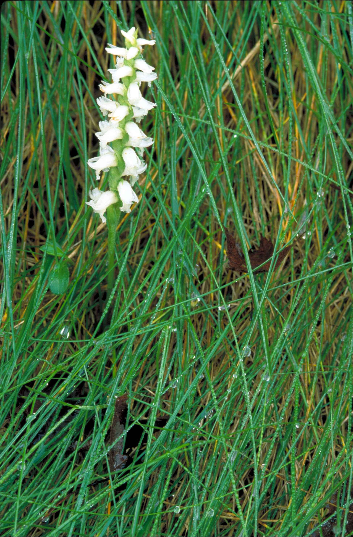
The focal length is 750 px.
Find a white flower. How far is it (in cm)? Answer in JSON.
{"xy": [132, 165], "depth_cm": 24.5}
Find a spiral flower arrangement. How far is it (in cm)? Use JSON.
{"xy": [122, 126], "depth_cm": 24.3}
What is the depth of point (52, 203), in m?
0.32
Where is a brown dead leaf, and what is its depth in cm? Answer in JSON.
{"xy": [117, 433], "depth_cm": 25.3}
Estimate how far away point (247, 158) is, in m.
0.32
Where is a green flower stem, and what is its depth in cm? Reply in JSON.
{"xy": [111, 245], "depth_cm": 27.0}
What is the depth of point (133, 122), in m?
0.24
